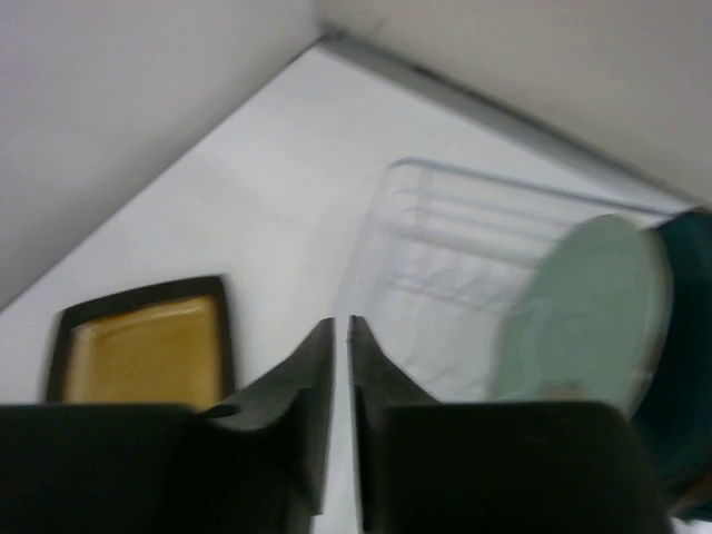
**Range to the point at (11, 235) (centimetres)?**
50.5

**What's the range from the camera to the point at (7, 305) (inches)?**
21.0

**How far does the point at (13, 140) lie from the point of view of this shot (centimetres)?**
45.2

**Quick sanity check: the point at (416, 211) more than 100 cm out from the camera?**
no

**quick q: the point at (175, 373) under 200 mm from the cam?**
no

